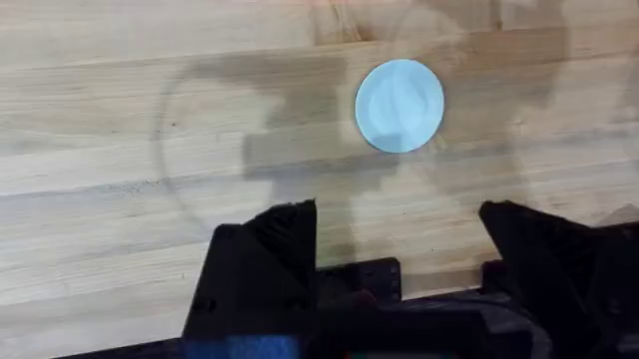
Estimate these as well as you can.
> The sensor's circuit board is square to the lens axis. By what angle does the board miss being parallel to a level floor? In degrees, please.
15
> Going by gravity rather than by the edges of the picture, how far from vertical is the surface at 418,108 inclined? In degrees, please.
88
